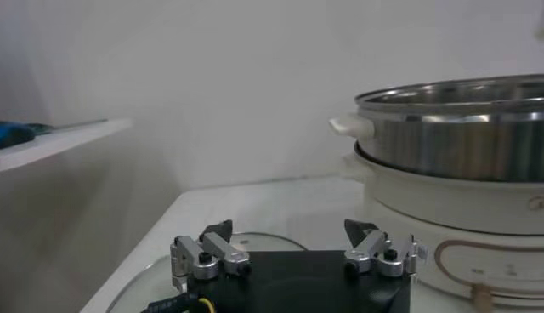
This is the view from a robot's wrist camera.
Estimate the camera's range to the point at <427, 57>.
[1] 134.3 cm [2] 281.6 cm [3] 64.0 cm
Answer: 3
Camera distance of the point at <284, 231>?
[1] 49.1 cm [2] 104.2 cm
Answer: 1
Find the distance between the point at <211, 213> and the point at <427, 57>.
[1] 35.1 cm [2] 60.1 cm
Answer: 2
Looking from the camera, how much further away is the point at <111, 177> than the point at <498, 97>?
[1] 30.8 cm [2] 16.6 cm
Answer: 1
